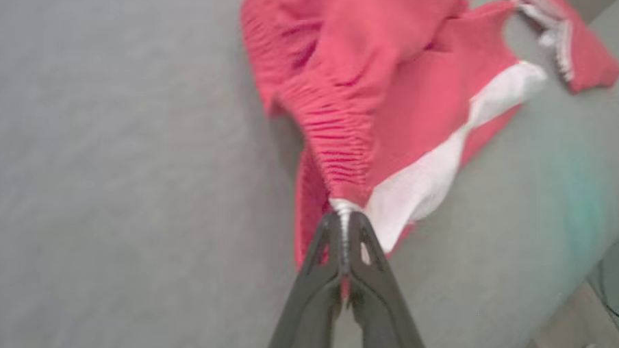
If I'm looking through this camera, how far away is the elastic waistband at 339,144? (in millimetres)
125
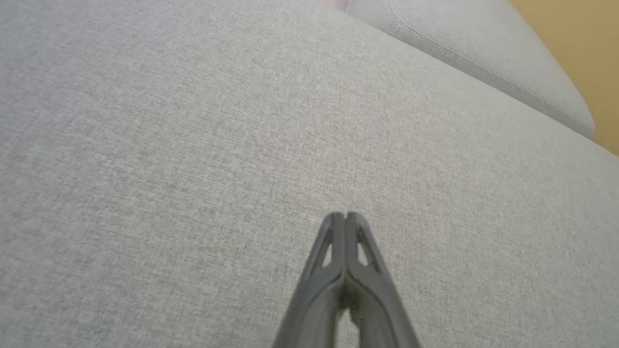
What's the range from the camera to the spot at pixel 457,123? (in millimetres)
289
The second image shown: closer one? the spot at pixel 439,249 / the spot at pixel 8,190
spot at pixel 8,190
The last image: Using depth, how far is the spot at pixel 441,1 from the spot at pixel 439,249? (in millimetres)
659
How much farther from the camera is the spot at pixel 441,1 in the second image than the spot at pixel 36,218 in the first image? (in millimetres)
546
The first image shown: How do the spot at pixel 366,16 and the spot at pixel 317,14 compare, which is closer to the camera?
spot at pixel 366,16
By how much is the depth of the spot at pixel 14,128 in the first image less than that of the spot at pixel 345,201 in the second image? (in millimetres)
47
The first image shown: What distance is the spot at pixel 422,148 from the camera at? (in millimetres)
180
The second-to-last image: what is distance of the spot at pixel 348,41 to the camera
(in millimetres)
153
